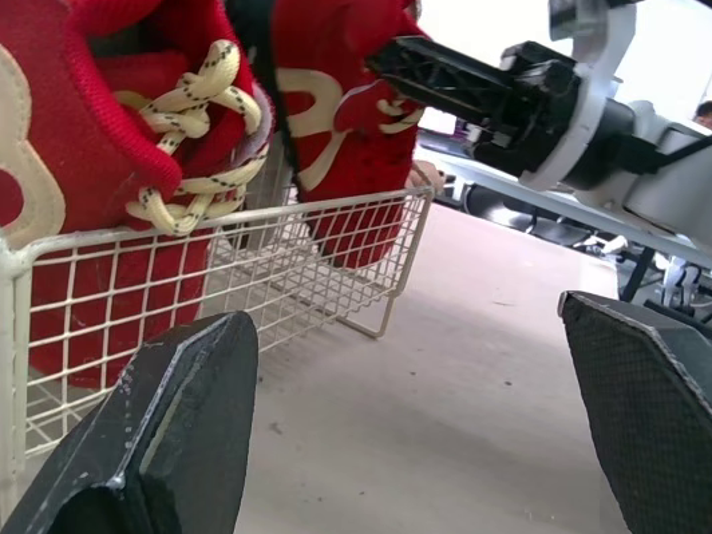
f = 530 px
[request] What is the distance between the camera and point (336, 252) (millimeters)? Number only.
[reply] 311
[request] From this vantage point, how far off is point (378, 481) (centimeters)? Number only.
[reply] 23.4
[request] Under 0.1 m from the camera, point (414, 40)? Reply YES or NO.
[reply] NO
